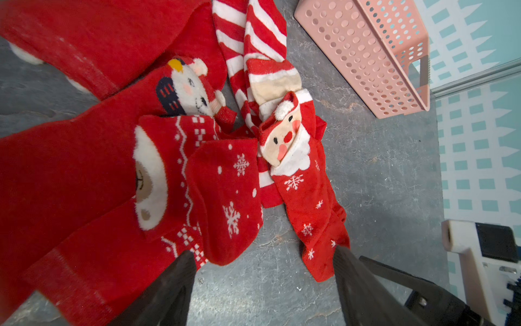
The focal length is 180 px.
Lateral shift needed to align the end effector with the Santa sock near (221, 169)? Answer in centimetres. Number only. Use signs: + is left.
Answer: 3.0
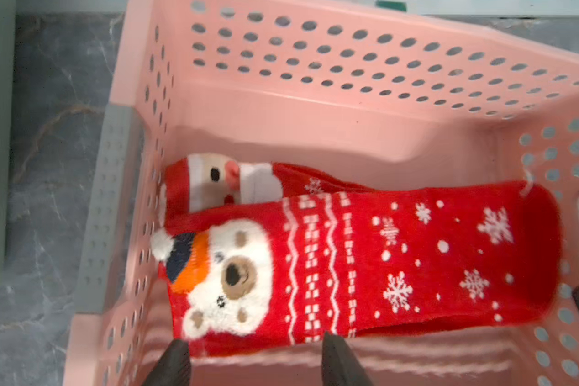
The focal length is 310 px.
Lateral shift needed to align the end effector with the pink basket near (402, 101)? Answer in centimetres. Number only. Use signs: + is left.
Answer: -11.1
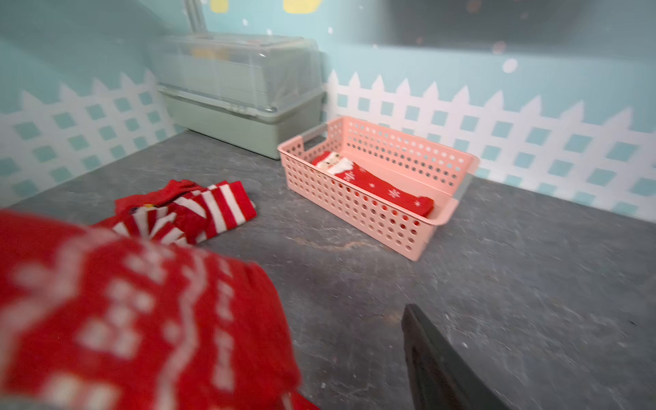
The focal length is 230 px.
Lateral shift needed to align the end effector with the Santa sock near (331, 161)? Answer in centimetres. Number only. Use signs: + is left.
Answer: -1.5
